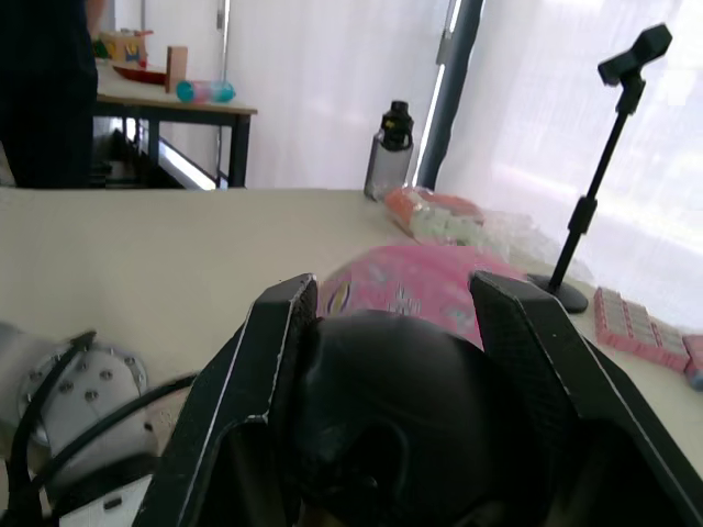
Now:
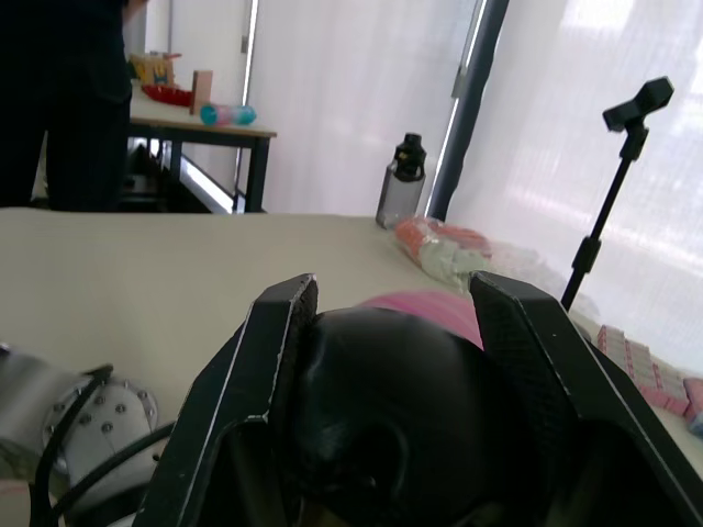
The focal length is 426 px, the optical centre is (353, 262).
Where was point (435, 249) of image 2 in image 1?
[427, 217]
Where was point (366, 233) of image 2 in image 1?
[354, 205]
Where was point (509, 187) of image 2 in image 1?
[498, 154]
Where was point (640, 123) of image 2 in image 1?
[637, 74]
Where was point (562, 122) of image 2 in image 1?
[552, 84]
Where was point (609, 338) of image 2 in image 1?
[605, 300]
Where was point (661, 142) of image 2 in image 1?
[654, 99]
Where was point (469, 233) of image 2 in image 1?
[460, 201]
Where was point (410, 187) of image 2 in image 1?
[398, 156]
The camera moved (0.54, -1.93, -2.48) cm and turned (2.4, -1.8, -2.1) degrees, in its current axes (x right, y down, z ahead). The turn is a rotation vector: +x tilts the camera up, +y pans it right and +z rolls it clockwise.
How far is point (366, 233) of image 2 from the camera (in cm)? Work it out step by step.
In image 1: (354, 205)
Lens distortion: small
Corrected for the turn = (354, 205) rotated by (-2.4, 1.8, 2.1) degrees = (369, 223)
Disparity in y = 223 - 233 = -10 px
Pixels from centre = 223 - 262 = -39 px
Depth = (focal length * move down - pixels from centre * move ahead) / disparity = (426 * (-1.93) - (-39) * (-2.48)) / (-10) = (-822.18 - 96.72) / (-10) = -918.9 / (-10) = 91.9 cm
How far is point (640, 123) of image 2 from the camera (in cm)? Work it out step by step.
In image 1: (637, 74)
Lens distortion: too large to triangulate
Estimated depth ~ 55.3 cm
